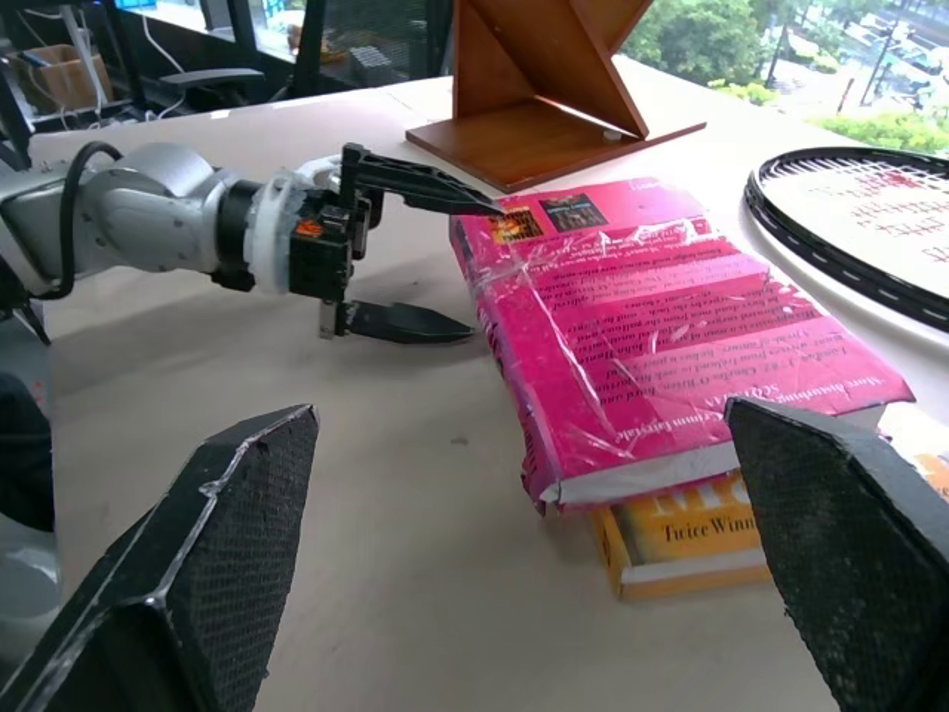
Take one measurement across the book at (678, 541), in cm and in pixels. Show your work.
Real span ≈ 3.9 cm
Edge pixels: (666, 492), (692, 591)
Apparent span = √((692 − 666)² + (591 − 492)²) = 102 px
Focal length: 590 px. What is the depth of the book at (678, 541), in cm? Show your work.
Distance from the camera = focal length × real span ÷ apparent span = 590 × 3.9 ÷ 102 = 22.6 cm
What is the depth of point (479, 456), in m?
0.28
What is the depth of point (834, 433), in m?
0.08
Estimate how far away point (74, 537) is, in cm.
25.0
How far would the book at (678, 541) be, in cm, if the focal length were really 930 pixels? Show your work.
Distance from the camera = focal length × real span ÷ apparent span = 930 × 3.9 ÷ 102 = 35.6 cm
